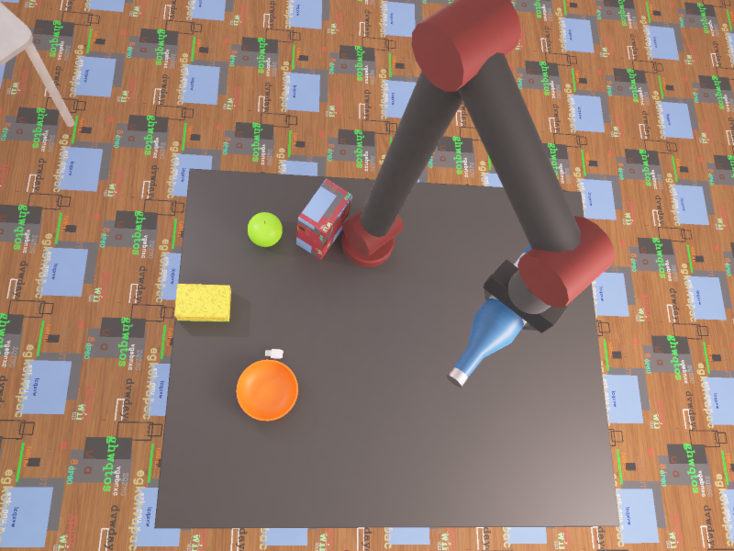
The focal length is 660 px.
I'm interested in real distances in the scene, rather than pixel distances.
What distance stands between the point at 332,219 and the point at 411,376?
366 mm

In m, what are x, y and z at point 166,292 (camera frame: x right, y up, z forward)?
(-0.650, -0.055, 2.152)

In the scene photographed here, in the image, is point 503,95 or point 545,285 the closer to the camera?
point 503,95

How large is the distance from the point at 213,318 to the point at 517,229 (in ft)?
2.32

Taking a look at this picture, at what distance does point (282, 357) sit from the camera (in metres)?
1.35

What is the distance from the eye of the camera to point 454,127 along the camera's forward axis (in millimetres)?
2496

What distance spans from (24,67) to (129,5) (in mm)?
446

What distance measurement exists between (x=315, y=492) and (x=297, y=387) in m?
0.20

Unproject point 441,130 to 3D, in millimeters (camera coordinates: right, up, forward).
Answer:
(105, 203, 931)

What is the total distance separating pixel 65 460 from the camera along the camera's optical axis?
1.95 metres

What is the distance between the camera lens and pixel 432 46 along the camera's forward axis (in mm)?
757

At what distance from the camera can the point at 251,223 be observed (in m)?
1.38

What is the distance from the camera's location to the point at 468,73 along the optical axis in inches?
29.47

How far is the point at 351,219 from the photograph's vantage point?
4.425 ft

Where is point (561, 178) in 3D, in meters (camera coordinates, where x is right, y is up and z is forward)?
(0.726, 0.362, 2.483)

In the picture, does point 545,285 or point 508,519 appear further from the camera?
point 508,519

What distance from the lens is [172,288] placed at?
2.16m

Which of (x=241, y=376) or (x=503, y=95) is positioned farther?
(x=241, y=376)

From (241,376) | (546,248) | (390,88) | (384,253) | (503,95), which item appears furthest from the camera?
(390,88)

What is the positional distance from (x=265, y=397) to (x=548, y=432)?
587 mm

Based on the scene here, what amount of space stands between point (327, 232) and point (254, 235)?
17.2cm

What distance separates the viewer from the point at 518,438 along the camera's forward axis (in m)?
1.37

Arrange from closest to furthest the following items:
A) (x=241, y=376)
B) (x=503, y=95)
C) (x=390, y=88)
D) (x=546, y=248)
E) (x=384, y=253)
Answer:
(x=503, y=95) → (x=546, y=248) → (x=241, y=376) → (x=384, y=253) → (x=390, y=88)
